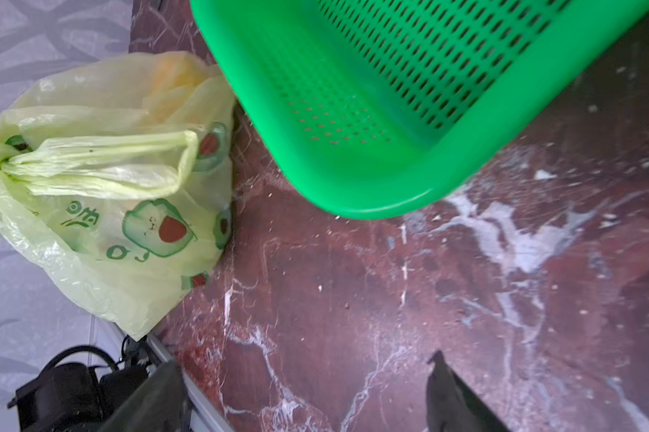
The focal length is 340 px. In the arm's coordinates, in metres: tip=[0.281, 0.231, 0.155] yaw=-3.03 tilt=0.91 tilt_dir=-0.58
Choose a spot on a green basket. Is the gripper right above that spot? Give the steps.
Green basket: pixel (396, 36)
Going straight down, the gripper lands at: (478, 290)
Offset right in the image ~ -0.047 m
Offset up in the image ~ 0.159 m
Image right, in the arm's axes = (cos(yaw), sin(yaw)) = (cos(-3.03), sin(-3.03)) = (-0.994, -0.111)
Image up, in the arm's axes = (-sin(yaw), cos(yaw)) = (0.111, -0.994)
Move = offset right * image right + offset up * image up = -0.047 * (-0.994, -0.111) + 0.159 * (0.111, -0.994) = (0.064, -0.153) m
New position = tip + move = (0.281, 0.231) + (0.064, -0.153) = (0.345, 0.078) m
Distance to move = sqrt(0.064**2 + (-0.153)**2) = 0.166 m
Lined up (within 0.02 m)? 0.166 >= 0.02, so no
